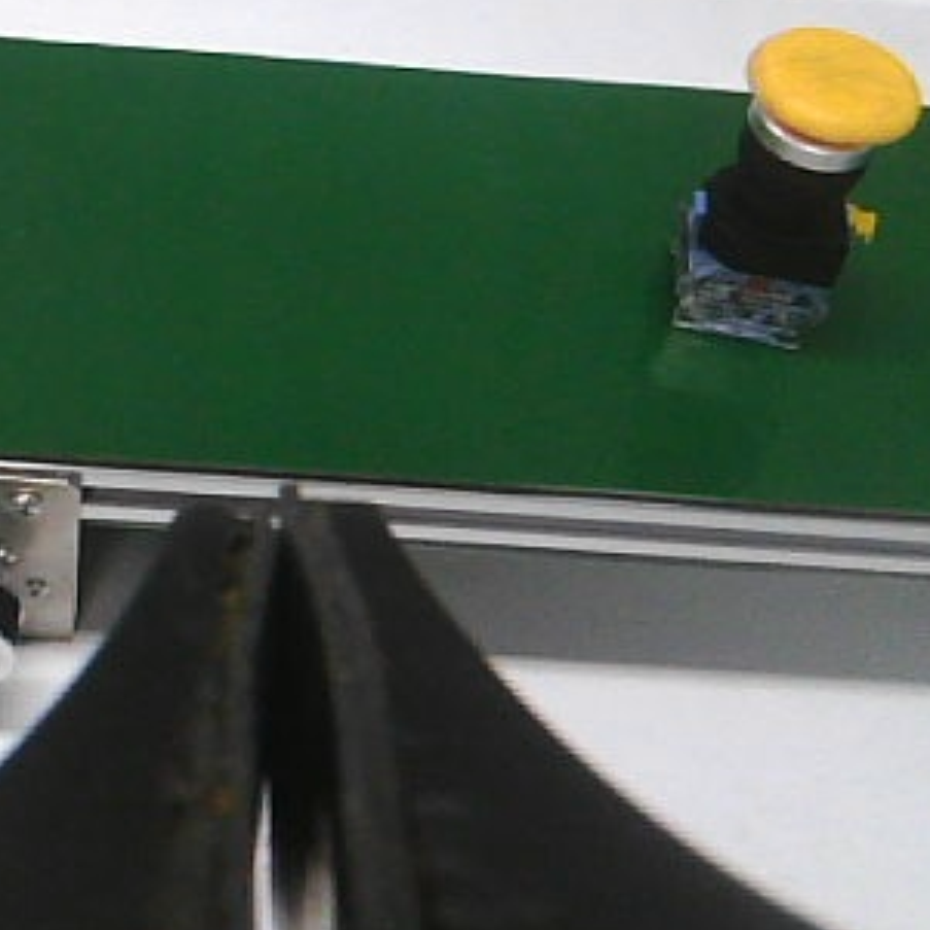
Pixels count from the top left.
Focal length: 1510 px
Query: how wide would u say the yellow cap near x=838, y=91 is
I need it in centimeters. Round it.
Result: About 4 cm.
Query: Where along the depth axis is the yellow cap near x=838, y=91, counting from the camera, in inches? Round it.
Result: I'd say 13 in.
